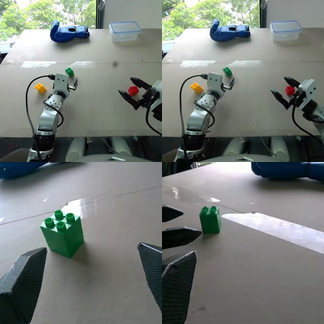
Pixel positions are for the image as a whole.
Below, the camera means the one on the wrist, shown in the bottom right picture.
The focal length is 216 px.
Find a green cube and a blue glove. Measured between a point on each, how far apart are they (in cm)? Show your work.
Green cube: pixel (211, 219), depth ~ 38.1 cm
Blue glove: pixel (300, 162), depth ~ 58.9 cm
Offset across the image ~ 26.6 cm
Depth offset = 58.9 - 38.1 = 20.8 cm
Straight-line distance = sqrt(offset across the image**2 + depth offset**2) = sqrt(26.6**2 + 20.8**2) = 33.8 cm
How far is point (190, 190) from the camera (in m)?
0.617
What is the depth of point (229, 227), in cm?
40.9
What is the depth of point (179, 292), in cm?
8.1
